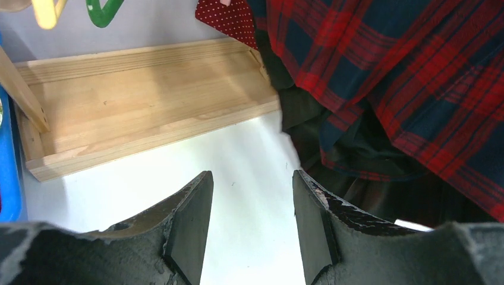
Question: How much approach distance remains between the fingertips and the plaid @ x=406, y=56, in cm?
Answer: About 14.7 cm

